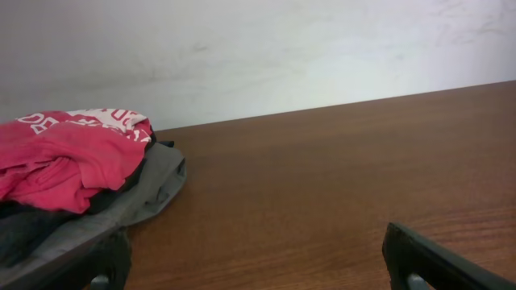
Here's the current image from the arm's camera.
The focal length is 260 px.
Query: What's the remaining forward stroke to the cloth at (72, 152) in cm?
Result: 18.7 cm.
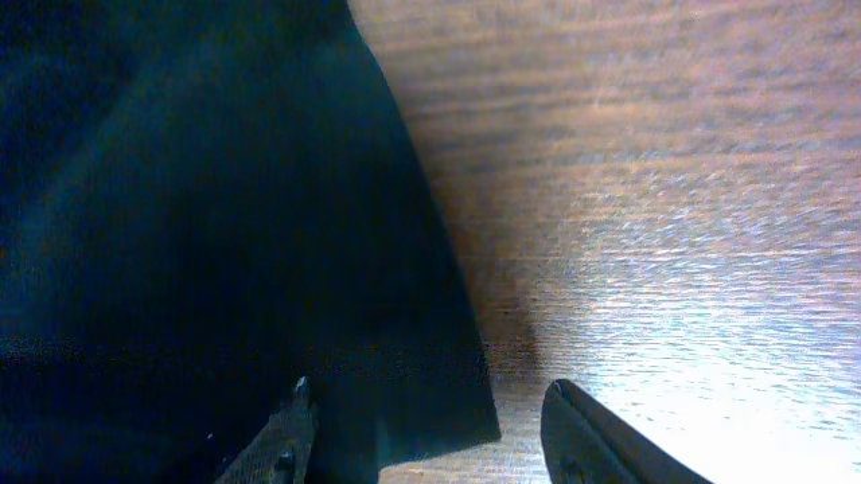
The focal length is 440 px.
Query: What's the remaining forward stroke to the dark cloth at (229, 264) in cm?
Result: 2.3 cm.
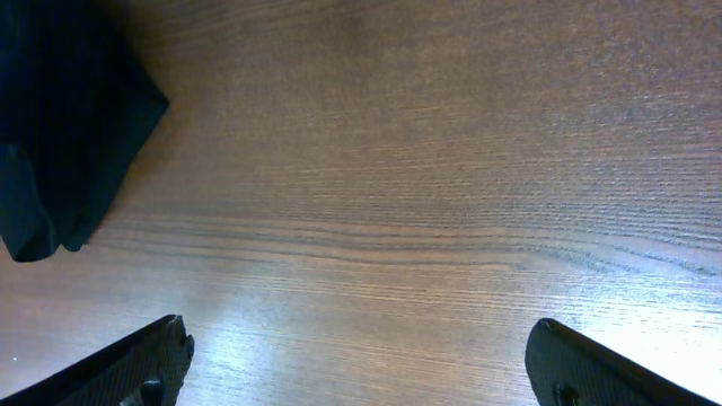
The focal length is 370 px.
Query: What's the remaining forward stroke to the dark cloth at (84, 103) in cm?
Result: 23.7 cm.
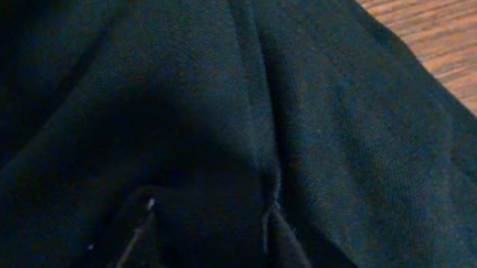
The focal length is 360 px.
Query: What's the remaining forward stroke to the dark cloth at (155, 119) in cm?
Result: 2.1 cm.
